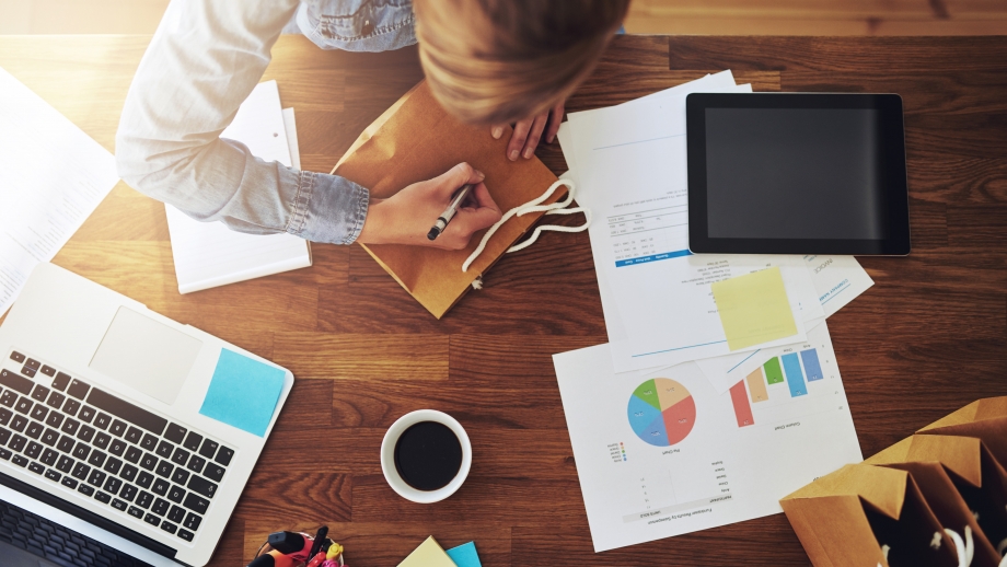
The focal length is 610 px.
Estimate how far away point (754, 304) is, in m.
0.848
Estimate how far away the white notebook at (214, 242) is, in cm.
85.2
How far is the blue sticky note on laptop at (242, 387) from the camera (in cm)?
82.0
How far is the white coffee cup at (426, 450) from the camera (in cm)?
76.7
